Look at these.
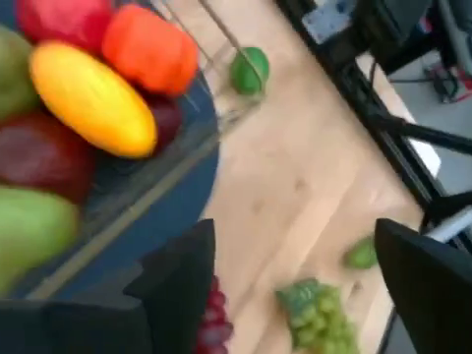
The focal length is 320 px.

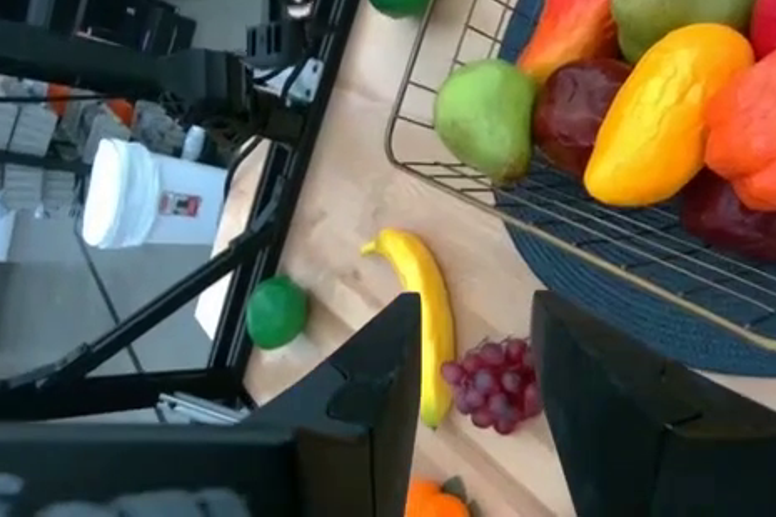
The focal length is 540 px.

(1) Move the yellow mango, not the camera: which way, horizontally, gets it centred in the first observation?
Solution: right
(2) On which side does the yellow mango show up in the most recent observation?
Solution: right
